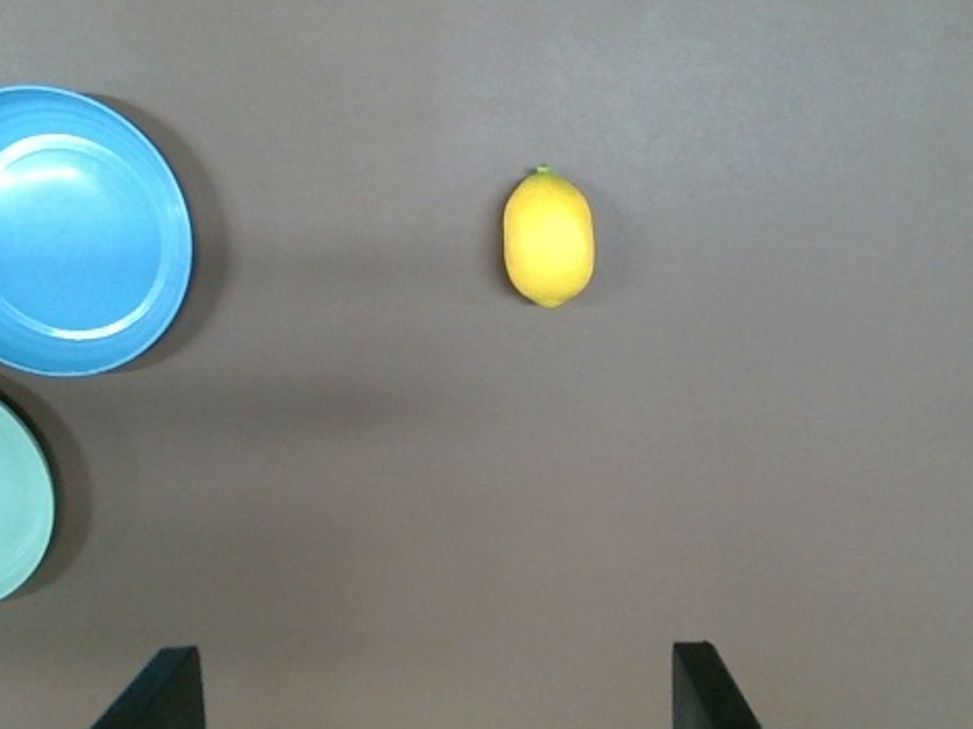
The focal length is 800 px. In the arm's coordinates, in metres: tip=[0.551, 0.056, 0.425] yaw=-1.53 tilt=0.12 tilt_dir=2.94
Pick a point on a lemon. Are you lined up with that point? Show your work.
Lemon: at (550, 217)
Going straight down, the gripper lands at: (487, 312)
Offset right in the picture ≈ 0.042 m
Offset up in the picture ≈ 0.069 m
Picture right, in the arm's axes = (cos(yaw), sin(yaw)) = (cos(-1.53), sin(-1.53)) = (0.041, -0.999)
Picture up, in the arm's axes = (-sin(yaw), cos(yaw)) = (0.999, 0.041)
Move = offset right × picture right + offset up × picture up = 0.042 × (0.041, -0.999) + 0.069 × (0.999, 0.041) = (0.071, -0.039) m
Goal = tip + move = (0.551, 0.056) + (0.071, -0.039) = (0.622, 0.017) m
Length of the move = √(0.071² + (-0.039)²) = 0.081 m
Lined up (within 0.02 m)? 0.081 ≥ 0.02, so no
